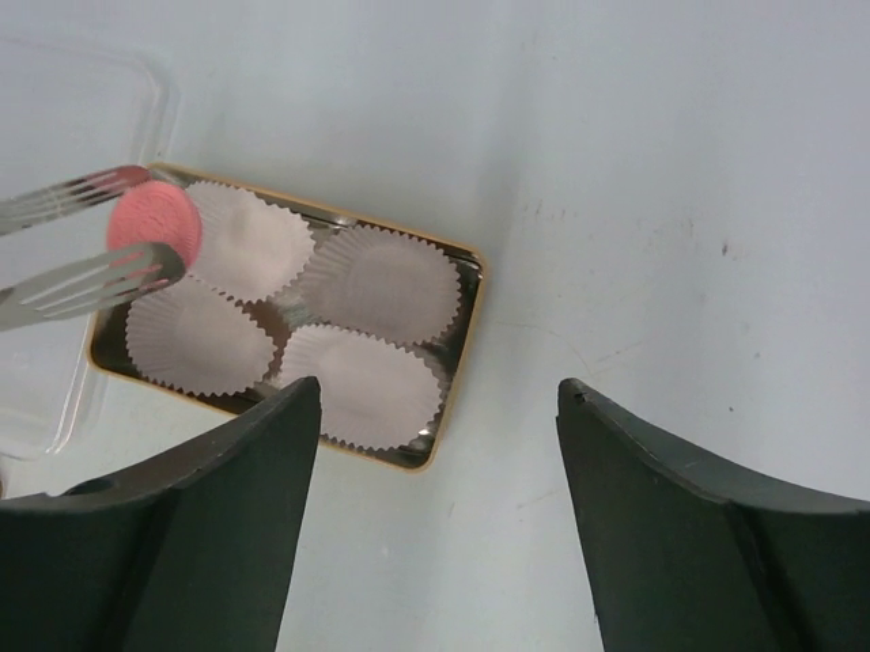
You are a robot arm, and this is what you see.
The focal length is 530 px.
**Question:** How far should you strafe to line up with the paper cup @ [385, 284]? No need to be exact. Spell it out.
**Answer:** left three centimetres

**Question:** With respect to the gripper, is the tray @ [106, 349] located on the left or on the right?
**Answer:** left

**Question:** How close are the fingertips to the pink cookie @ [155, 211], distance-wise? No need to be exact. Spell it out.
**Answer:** fifteen centimetres

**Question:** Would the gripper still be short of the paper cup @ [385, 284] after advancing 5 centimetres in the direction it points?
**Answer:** yes

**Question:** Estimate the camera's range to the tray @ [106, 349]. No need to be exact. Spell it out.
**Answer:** twenty-eight centimetres

